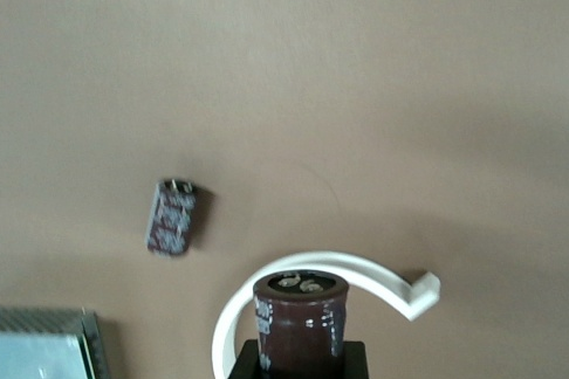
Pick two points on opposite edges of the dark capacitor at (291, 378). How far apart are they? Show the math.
Physical size ≈ 2.4 cm
Edge pixels: (262, 378), (343, 378)
Size in pixels = 343 − 262 = 81 px
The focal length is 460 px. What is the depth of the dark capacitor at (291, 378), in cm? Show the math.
Distance from the camera = focal length × physical size ÷ size in pixels = 460 × 2.4 ÷ 81 = 13.6 cm
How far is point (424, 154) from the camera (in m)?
0.283
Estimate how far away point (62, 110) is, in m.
0.312
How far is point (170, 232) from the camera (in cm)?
29.5
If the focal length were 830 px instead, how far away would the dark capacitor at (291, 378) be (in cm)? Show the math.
Distance from the camera = focal length × physical size ÷ size in pixels = 830 × 2.4 ÷ 81 = 24.6 cm
